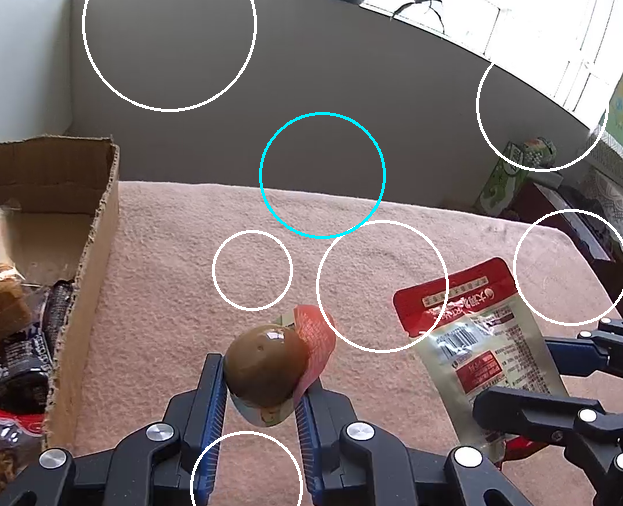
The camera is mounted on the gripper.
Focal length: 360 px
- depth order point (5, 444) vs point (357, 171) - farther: Point (357, 171).
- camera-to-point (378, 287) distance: 273 millimetres.
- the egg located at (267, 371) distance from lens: 103 millimetres.
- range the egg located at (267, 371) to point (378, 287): 182 millimetres.
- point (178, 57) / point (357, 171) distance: 498 millimetres.
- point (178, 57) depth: 581 millimetres.
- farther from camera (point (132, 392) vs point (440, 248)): Point (440, 248).
